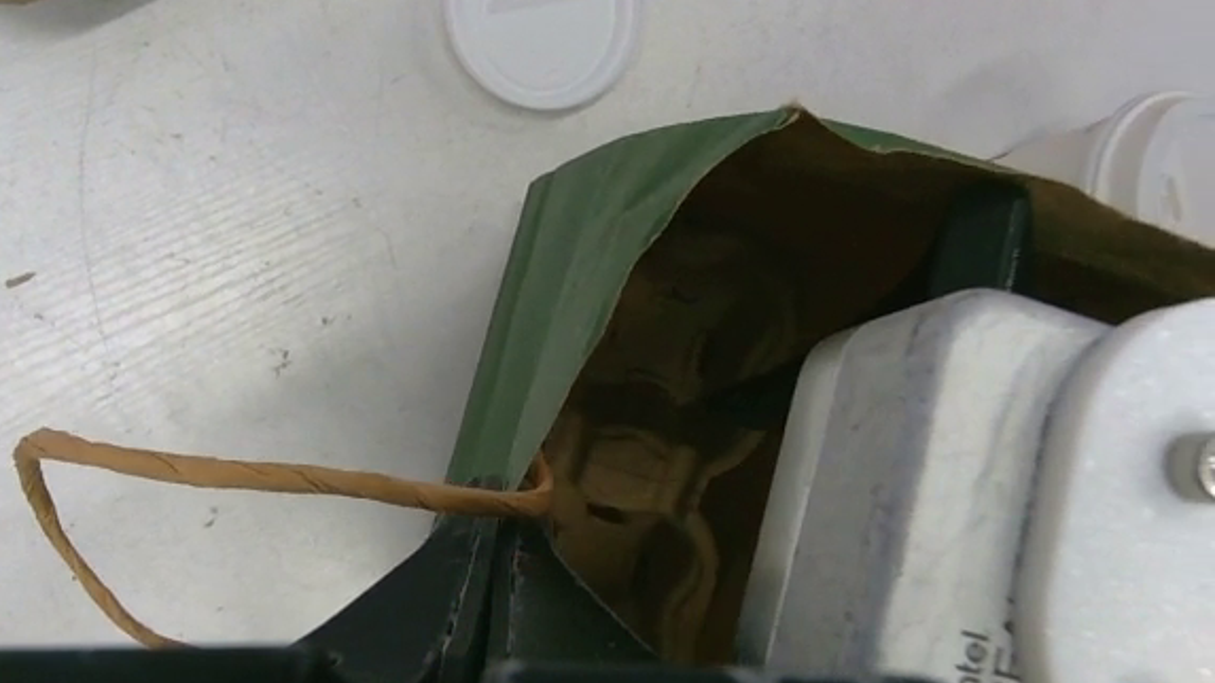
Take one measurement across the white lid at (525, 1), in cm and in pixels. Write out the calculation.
Real size ≈ 9.2 cm
Endpoints: (446, 1), (639, 1)
Size in pixels = 639 - 446 = 193 px
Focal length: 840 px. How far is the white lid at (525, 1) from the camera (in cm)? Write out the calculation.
Depth = focal length × real size / size in pixels = 840 × 9.2 / 193 = 40.0 cm
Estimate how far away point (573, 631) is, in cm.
8.2
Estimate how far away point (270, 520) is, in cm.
39.0
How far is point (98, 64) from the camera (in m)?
0.35
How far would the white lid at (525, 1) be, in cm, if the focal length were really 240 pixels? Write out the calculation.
Depth = focal length × real size / size in pixels = 240 × 9.2 / 193 = 11.4 cm
